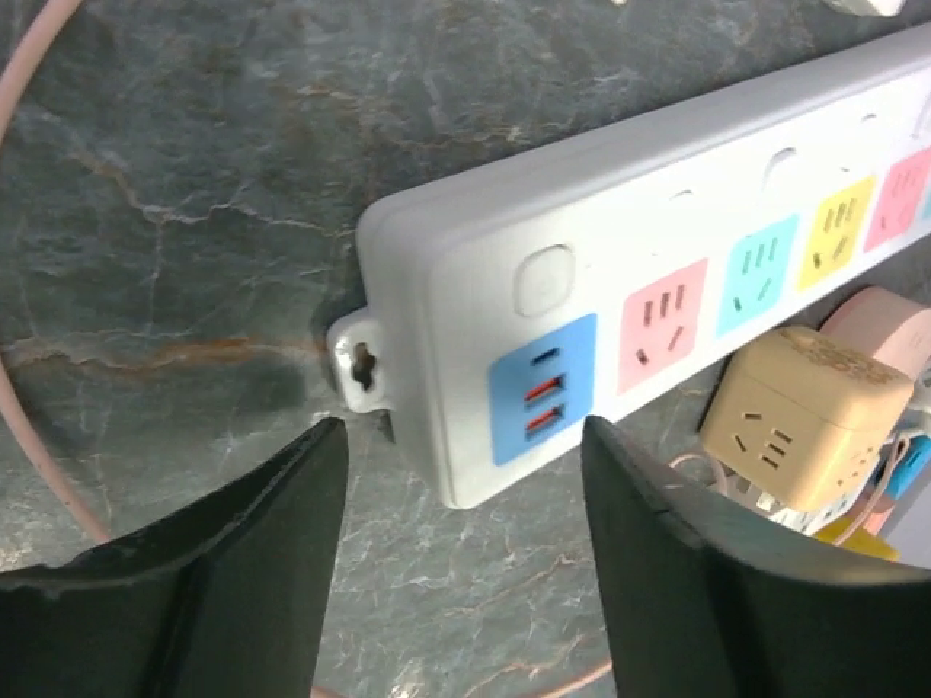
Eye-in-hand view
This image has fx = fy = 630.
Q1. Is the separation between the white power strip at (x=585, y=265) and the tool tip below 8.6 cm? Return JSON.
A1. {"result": true}

